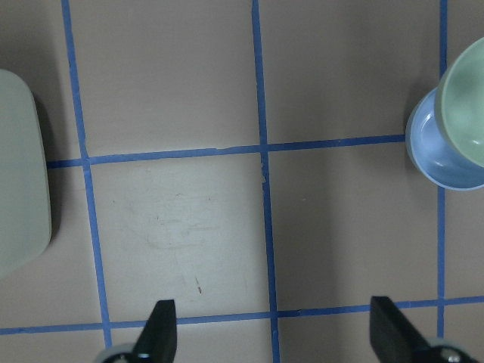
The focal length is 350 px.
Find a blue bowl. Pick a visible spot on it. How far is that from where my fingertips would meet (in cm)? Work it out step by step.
Where the fingertips would meet: at (271, 308), depth ≈ 16.0 cm
Blue bowl: at (432, 155), depth ≈ 44.9 cm
Ahead = object depth − fingertip depth = 44.9 − 16.0 = 28.9 cm
Right of the fingertips ≈ 22.9 cm
Down from the fingertips ≈ -9.1 cm
Total distance = √(ahead² + right² + down²) = √(28.9² + 22.9² + (-9.1)²) = 38.0 cm
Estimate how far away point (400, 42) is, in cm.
44.9
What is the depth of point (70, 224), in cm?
48.2
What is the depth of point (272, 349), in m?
0.511
